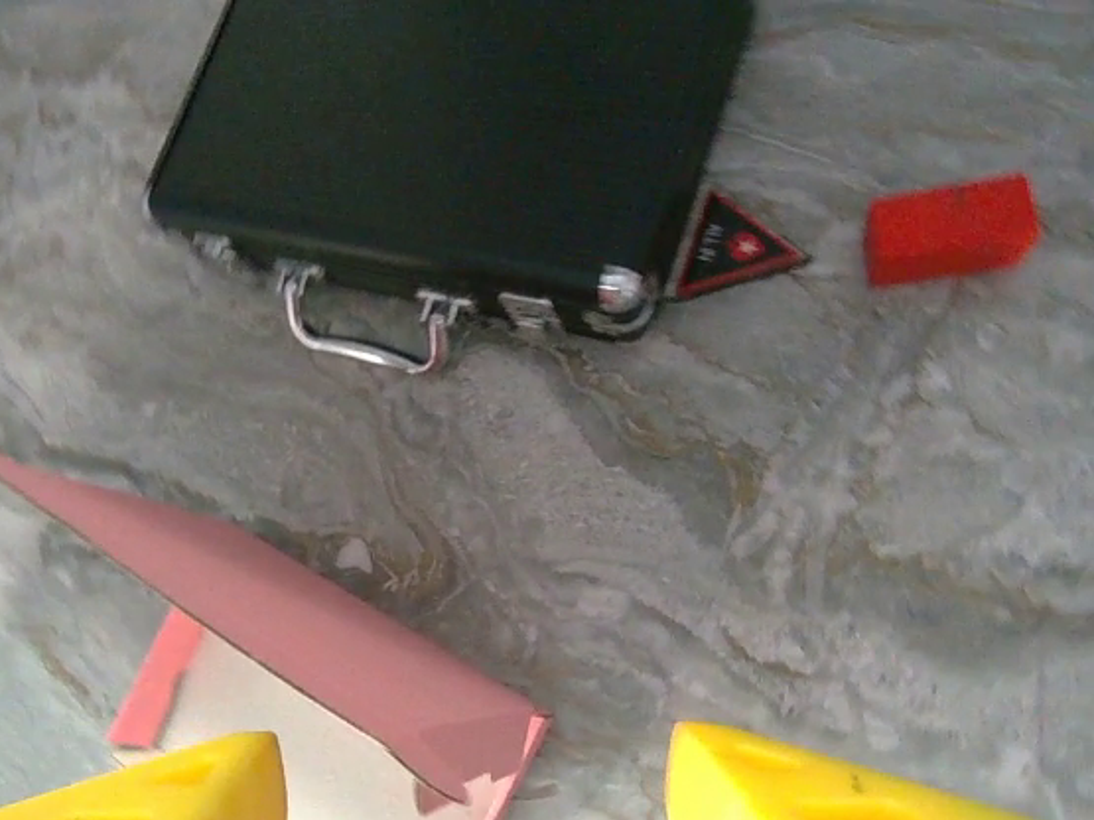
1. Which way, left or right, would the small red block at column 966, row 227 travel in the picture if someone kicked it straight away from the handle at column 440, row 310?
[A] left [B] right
[B] right
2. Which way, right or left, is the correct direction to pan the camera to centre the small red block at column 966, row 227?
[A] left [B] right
[B] right
